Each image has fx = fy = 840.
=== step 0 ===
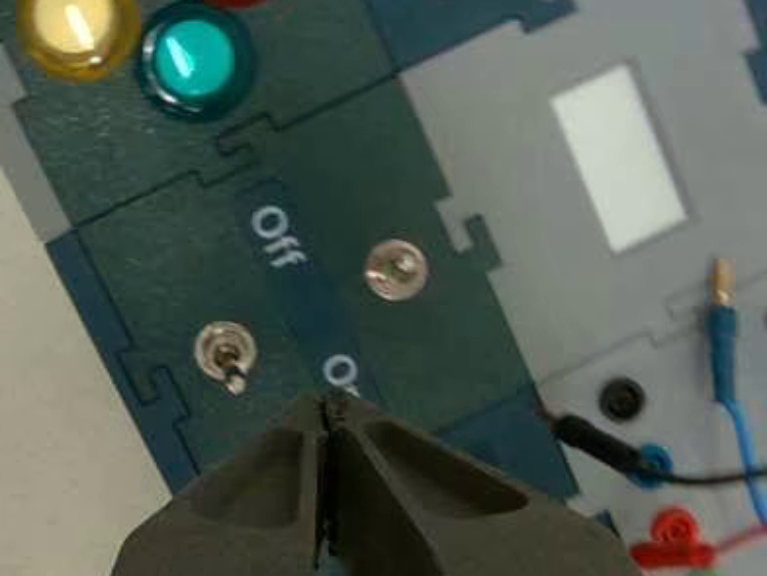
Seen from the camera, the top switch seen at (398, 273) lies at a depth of 9.3 inches.
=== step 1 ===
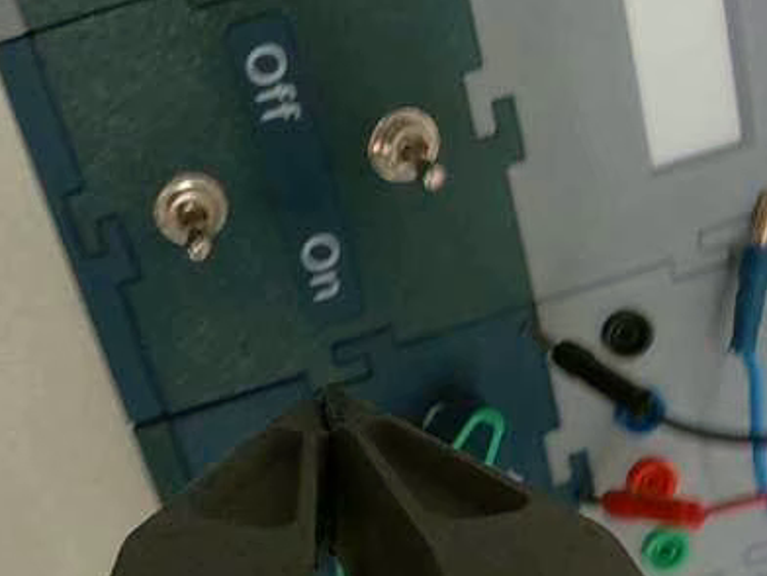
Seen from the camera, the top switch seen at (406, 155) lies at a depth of 7.9 inches.
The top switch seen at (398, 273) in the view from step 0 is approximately 0.7 inches in width.
